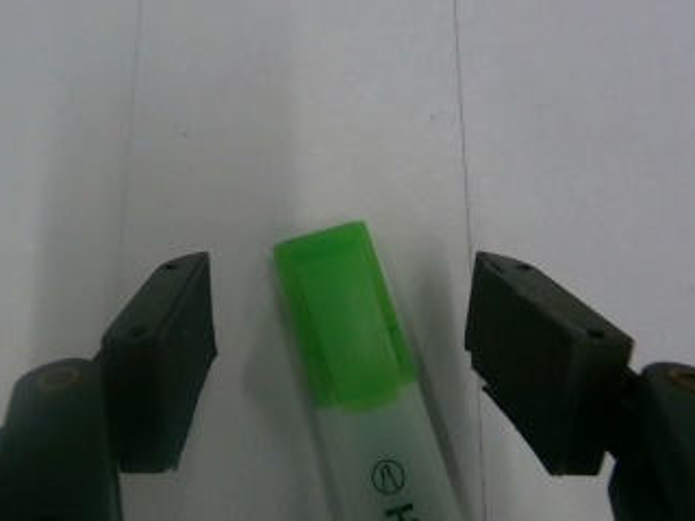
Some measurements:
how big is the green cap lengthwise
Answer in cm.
3.9 cm
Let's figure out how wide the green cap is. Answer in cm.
2.1 cm
